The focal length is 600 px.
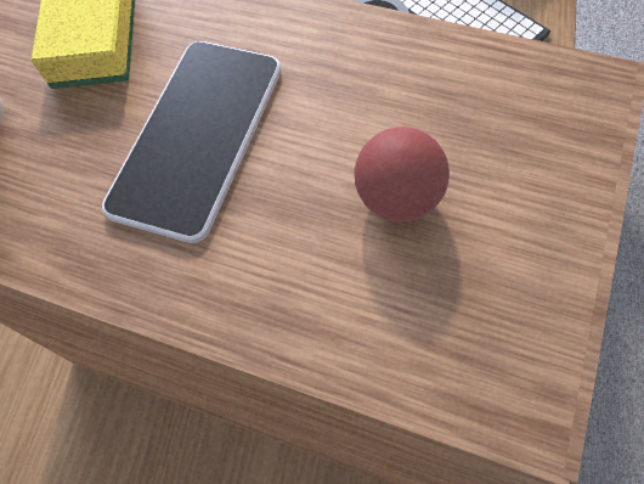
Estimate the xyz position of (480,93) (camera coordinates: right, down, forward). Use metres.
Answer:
(0.110, -0.104, 0.417)

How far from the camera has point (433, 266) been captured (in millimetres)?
365

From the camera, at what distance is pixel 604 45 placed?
1.95 metres

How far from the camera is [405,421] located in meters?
0.33

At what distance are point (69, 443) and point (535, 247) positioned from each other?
0.64m

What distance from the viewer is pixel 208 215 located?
0.38 metres

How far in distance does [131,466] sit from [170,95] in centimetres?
50.7

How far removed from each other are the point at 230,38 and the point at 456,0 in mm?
672

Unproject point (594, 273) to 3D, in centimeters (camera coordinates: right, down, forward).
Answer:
(16.2, 1.8, 35.7)

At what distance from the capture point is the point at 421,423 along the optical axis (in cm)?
32.7

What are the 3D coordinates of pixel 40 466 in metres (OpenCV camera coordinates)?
(-0.347, 0.276, 0.747)

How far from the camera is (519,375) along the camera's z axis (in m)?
0.33

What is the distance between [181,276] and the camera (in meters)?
0.37

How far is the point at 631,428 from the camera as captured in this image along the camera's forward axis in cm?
145.5

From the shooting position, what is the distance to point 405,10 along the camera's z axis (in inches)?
37.85
